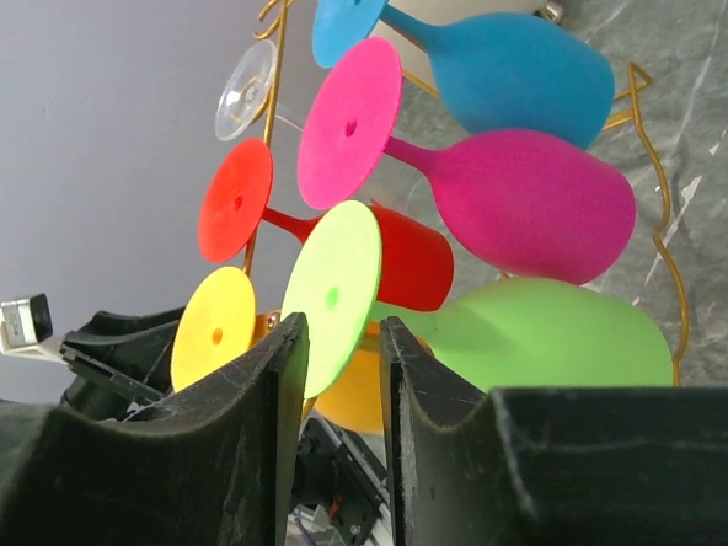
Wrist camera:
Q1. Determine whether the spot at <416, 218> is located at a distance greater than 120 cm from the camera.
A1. No

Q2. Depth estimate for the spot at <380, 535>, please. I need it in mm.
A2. The spot at <380, 535> sits 586 mm from the camera.

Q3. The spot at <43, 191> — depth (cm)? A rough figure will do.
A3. The spot at <43, 191> lies at roughly 63 cm from the camera.

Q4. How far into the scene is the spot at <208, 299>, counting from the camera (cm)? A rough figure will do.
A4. Measured from the camera, the spot at <208, 299> is 26 cm away.

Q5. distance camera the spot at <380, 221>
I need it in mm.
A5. The estimated depth of the spot at <380, 221> from the camera is 329 mm.

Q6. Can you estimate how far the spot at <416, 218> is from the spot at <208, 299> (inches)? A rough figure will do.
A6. A straight line from the spot at <208, 299> to the spot at <416, 218> would be 18 in long.

